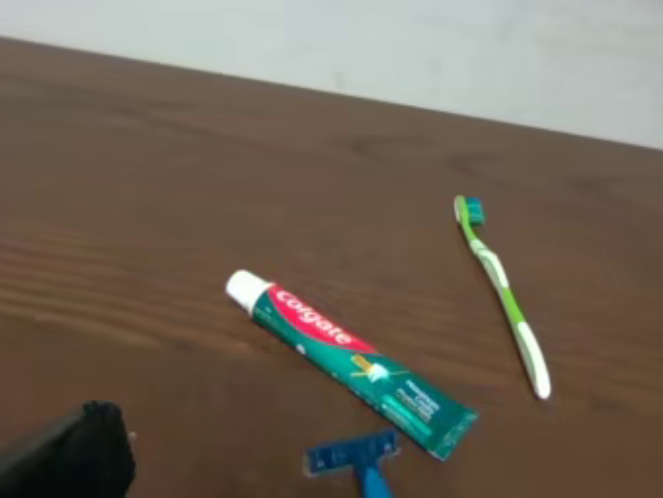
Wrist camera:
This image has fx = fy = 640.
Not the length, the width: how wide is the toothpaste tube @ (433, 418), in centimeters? I'd say 2.2 centimeters.
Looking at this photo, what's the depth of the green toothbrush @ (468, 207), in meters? 0.454 meters or so.
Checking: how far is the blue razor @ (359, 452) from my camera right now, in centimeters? It's 28.1 centimeters away.
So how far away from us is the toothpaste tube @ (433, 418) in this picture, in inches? Somewhere near 11.5 inches.
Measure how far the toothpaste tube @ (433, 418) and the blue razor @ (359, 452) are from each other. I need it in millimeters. Approximately 37 millimeters.
